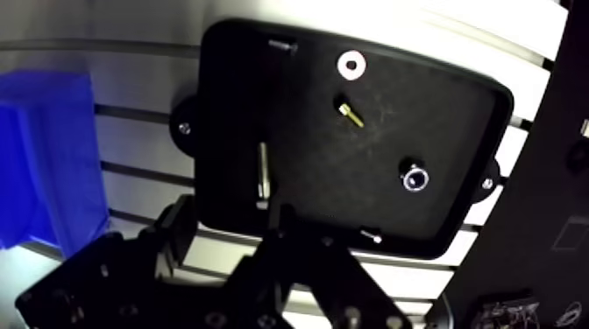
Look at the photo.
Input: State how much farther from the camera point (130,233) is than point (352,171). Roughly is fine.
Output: Around 2 inches.
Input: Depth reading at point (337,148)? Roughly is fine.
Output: Around 9 inches.
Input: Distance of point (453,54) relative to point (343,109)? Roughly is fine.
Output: Around 3 inches.
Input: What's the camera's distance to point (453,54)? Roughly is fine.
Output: Around 7 inches.
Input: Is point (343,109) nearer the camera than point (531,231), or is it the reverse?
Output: Point (343,109).
